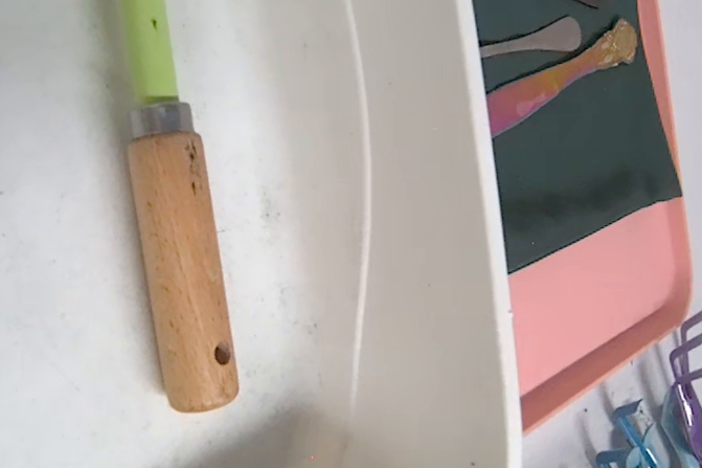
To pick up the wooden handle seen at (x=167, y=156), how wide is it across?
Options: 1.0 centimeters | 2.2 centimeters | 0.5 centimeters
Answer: 2.2 centimeters
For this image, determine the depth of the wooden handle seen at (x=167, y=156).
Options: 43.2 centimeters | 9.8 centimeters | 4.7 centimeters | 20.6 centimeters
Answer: 20.6 centimeters
